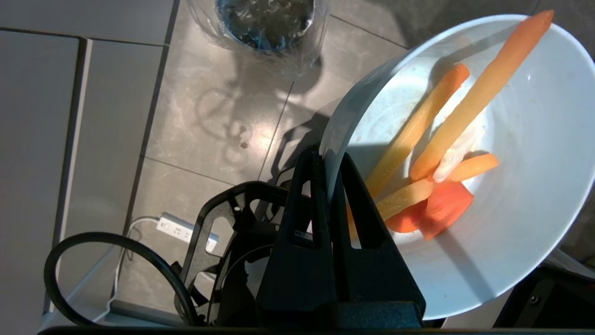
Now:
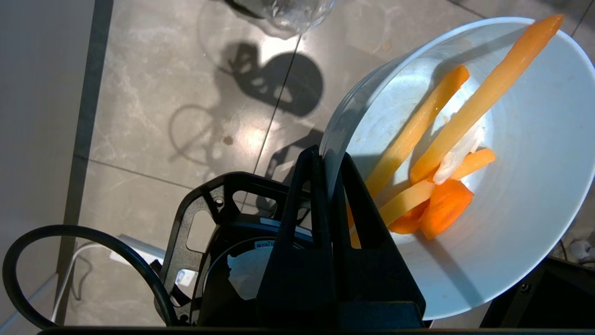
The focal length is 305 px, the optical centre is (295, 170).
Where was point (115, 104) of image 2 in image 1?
[165, 118]
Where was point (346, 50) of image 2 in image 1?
[330, 82]
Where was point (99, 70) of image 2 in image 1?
[156, 95]
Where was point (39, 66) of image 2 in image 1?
[132, 100]
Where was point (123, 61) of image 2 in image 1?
[173, 89]
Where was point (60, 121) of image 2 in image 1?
[136, 131]
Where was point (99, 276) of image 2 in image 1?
[146, 242]
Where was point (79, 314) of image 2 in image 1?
[130, 271]
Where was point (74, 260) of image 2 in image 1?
[130, 230]
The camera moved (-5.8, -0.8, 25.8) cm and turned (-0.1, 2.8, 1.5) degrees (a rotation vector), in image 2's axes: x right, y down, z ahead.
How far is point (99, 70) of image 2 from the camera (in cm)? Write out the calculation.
Same point in image 1: (156, 95)
Lens distortion: small
Corrected for the turn = (156, 95) rotated by (0.1, -2.8, -1.5) degrees = (136, 97)
Shift in x = 136 - 99 = 37 px
Pixels from centre = 136 - 295 = -159 px
Depth = (focal length * move right - pixels from centre * move ahead) / shift = (305 * (-5.8) - (-159) * 25.8) / 37 = (-1769 - (-4102.2)) / 37 = 2333.2 / 37 = 63.1 cm
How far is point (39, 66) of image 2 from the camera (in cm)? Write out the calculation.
Same point in image 1: (132, 100)
Lens distortion: small
Corrected for the turn = (132, 100) rotated by (0.1, -2.8, -1.5) degrees = (110, 102)
Shift in x = 110 - 39 = 71 px
Pixels from centre = 110 - 295 = -185 px
Depth = (focal length * move right - pixels from centre * move ahead) / shift = (305 * (-5.8) - (-185) * 25.8) / 71 = (-1769 - (-4773)) / 71 = 3004 / 71 = 42.3 cm
